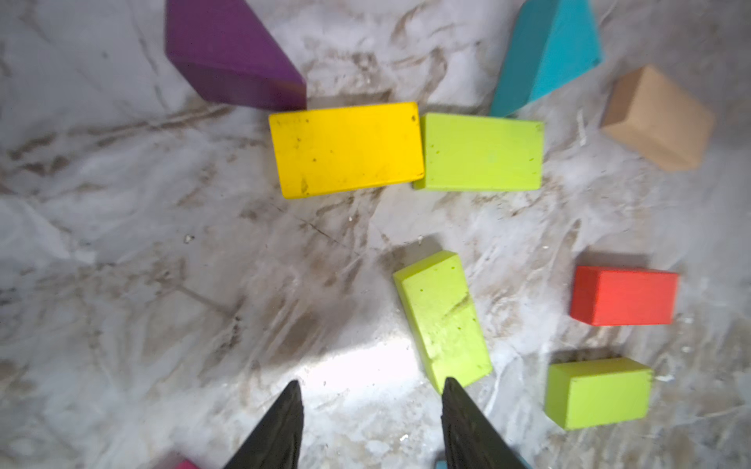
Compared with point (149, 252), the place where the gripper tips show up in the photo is lower.
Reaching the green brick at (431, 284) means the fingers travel 0.027 m right, 0.018 m up and 0.036 m forward.
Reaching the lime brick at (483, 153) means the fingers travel 0.050 m right, 0.068 m up and 0.060 m forward.
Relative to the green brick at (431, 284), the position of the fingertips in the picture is lower.
